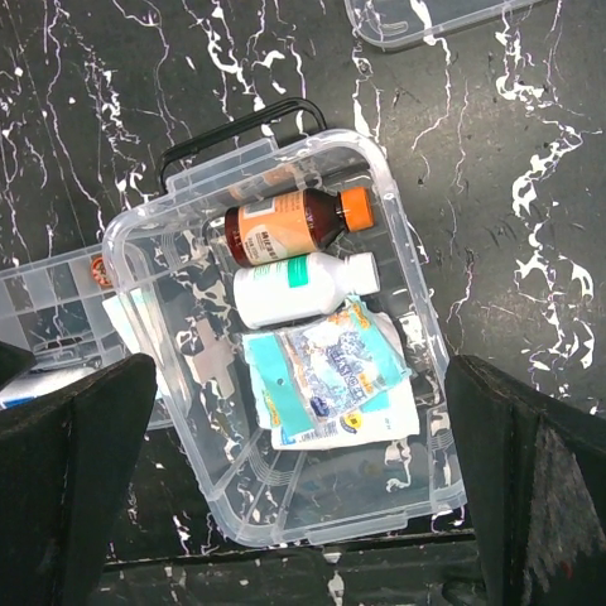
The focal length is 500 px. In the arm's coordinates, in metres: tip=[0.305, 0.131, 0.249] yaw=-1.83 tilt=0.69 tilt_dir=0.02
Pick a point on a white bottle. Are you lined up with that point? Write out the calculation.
White bottle: pixel (302, 287)
Where the gripper would land if it went straight down: (371, 269)
Gap right in the image ~ -0.046 m
Gap up in the image ~ -0.012 m
Image right, in the arm's axes = (cos(yaw), sin(yaw)) = (cos(-1.83), sin(-1.83)) = (-0.256, -0.967)
Image up, in the arm's axes = (-sin(yaw), cos(yaw)) = (0.967, -0.256)
Move = gap right * image right + gap up * image up = -0.046 * (-0.256, -0.967) + (-0.012) * (0.967, -0.256) = (0.000, 0.048) m
New position = tip + move = (0.305, 0.131) + (0.000, 0.048) = (0.305, 0.179) m
Distance to move = sqrt(0.000**2 + 0.048**2) = 0.048 m
Lined up (within 0.02 m)? 0.048 >= 0.02, so no
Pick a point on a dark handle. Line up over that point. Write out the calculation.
Dark handle: pixel (190, 148)
Where the gripper would land if it went straight down: (371, 269)
Gap right in the image ~ -0.104 m
Gap up in the image ~ 0.077 m
Image right, in the arm's axes = (cos(yaw), sin(yaw)) = (cos(-1.83), sin(-1.83)) = (-0.256, -0.967)
Image up, in the arm's axes = (-sin(yaw), cos(yaw)) = (0.967, -0.256)
Move = gap right * image right + gap up * image up = -0.104 * (-0.256, -0.967) + 0.077 * (0.967, -0.256) = (0.101, 0.081) m
New position = tip + move = (0.305, 0.131) + (0.101, 0.081) = (0.406, 0.212) m
Distance to move = sqrt(0.101**2 + 0.081**2) = 0.129 m
Lined up already (within 0.02 m)? 0.129 >= 0.02, so no
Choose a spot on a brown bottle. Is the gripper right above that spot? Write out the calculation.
Brown bottle: pixel (293, 224)
Where the gripper would land if it went straight down: (371, 269)
Gap right in the image ~ -0.052 m
Gap up in the image ~ 0.031 m
Image right, in the arm's axes = (cos(yaw), sin(yaw)) = (cos(-1.83), sin(-1.83)) = (-0.256, -0.967)
Image up, in the arm's axes = (-sin(yaw), cos(yaw)) = (0.967, -0.256)
Move = gap right * image right + gap up * image up = -0.052 * (-0.256, -0.967) + 0.031 * (0.967, -0.256) = (0.043, 0.042) m
New position = tip + move = (0.305, 0.131) + (0.043, 0.042) = (0.348, 0.173) m
Distance to move = sqrt(0.043**2 + 0.042**2) = 0.060 m
Lined up (within 0.02 m)? 0.060 >= 0.02, so no
